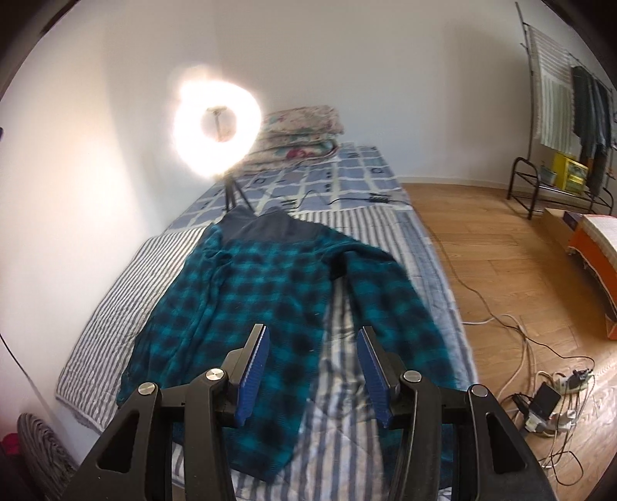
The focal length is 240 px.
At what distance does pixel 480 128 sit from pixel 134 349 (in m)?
2.467

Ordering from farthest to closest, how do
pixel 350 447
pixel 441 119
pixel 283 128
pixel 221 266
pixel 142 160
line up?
pixel 441 119 > pixel 283 128 > pixel 142 160 > pixel 221 266 > pixel 350 447

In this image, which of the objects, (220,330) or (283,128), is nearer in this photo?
(220,330)

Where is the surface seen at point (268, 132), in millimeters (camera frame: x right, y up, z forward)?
(-227, 701, 1101)

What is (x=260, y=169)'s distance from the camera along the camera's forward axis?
48.90 inches

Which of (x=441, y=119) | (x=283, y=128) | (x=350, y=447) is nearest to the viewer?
(x=350, y=447)

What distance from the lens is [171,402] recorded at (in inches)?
2.47

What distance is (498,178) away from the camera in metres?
1.602

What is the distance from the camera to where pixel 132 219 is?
750 mm

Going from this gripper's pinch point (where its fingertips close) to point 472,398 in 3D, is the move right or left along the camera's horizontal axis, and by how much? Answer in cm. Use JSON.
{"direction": "right", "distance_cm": 5.6}

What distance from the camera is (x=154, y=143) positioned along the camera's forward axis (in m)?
0.804

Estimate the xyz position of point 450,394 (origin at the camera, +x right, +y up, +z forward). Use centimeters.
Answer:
(5.3, -4.9, 6.8)

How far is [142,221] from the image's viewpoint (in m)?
0.806

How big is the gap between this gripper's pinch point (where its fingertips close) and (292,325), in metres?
0.281

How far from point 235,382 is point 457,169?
2.214 metres

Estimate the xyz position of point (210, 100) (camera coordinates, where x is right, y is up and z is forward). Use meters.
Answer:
(-0.358, 0.584, 0.630)

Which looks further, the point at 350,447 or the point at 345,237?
the point at 345,237

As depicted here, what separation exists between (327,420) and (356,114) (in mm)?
1857

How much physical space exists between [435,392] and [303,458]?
28.3cm

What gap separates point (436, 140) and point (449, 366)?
1.895m

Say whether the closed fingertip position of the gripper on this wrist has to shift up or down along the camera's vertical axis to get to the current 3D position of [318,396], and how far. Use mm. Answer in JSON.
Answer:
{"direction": "down", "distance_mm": 159}

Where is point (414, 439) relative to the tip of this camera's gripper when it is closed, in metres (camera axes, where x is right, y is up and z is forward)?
(0.028, -0.012, -0.081)

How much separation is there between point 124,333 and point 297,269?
1.587 feet

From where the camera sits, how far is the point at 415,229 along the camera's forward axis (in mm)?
614

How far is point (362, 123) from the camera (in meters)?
1.546

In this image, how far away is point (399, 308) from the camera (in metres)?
0.387

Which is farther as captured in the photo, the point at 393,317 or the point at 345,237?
the point at 345,237
